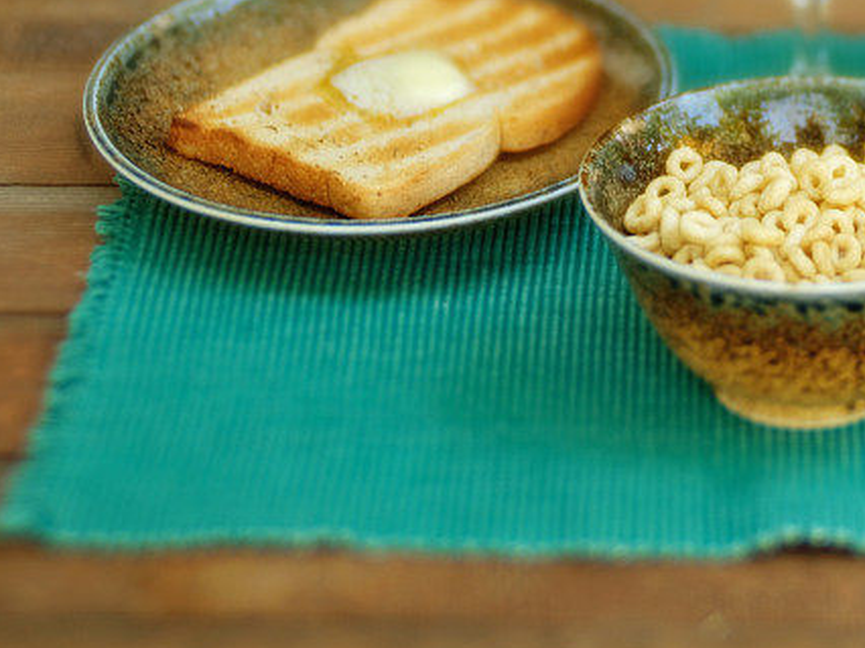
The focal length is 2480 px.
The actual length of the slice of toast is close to 6 in.
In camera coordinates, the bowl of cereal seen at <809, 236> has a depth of 31 in.
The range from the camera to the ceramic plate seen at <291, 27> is 38 in.
